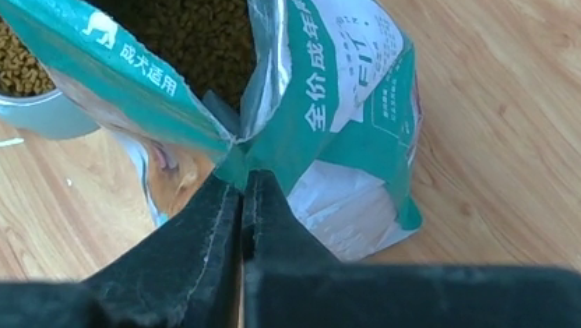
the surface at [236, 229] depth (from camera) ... 110 mm
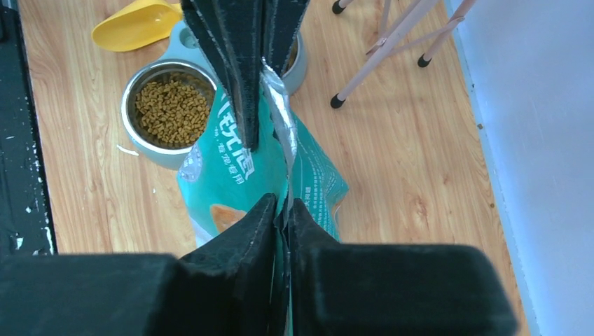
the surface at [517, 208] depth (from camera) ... 534 mm
